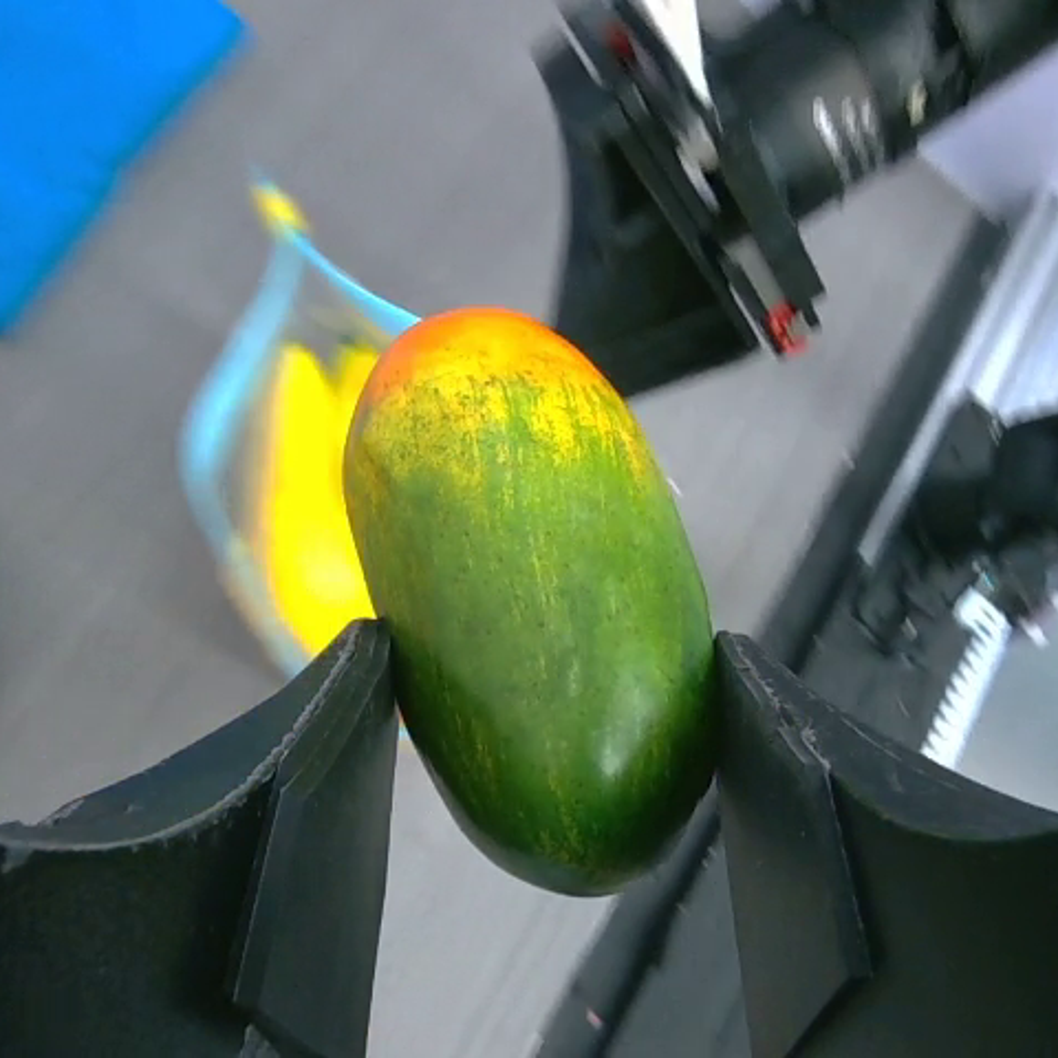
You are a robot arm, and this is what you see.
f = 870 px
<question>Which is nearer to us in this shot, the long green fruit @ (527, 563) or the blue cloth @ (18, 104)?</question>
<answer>long green fruit</answer>
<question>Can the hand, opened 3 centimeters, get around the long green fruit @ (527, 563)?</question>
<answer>No</answer>
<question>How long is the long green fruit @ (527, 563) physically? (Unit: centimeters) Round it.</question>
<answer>9</answer>
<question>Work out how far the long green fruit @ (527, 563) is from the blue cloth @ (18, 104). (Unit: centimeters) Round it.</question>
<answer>49</answer>
